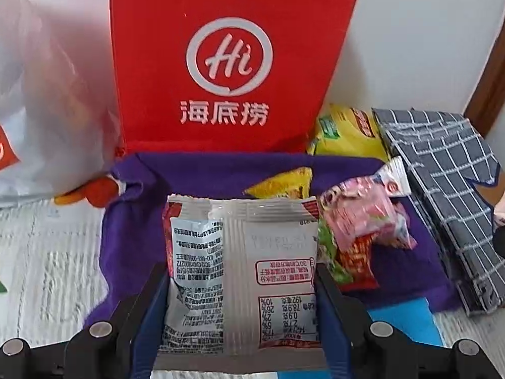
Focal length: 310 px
The width across the white snack packet at <241, 260> works out to 5.1 centimeters.
Comparing how far the red bag at <227, 32> and the white snack packet at <241, 260> are from the camera, the farther is the red bag.
